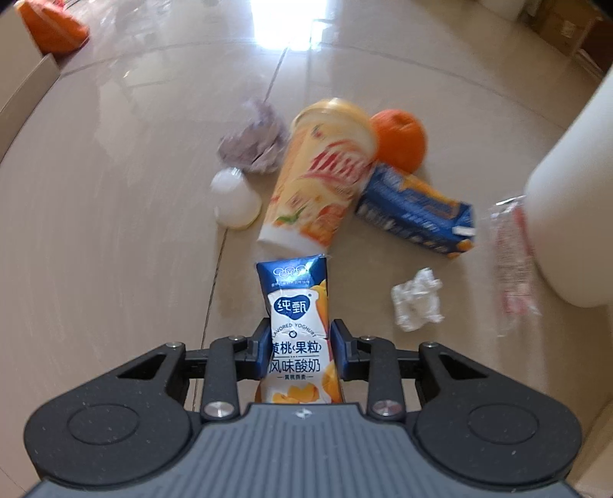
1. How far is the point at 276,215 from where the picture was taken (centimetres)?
roughly 21.9 cm
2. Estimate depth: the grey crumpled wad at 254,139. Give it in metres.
roughly 0.271 m
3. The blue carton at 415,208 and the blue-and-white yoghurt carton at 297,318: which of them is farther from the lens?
the blue carton
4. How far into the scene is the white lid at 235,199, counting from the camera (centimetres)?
roughly 24.4 cm
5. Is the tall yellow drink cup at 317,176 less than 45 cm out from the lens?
yes
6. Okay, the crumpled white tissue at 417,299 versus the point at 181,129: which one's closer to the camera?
the crumpled white tissue at 417,299
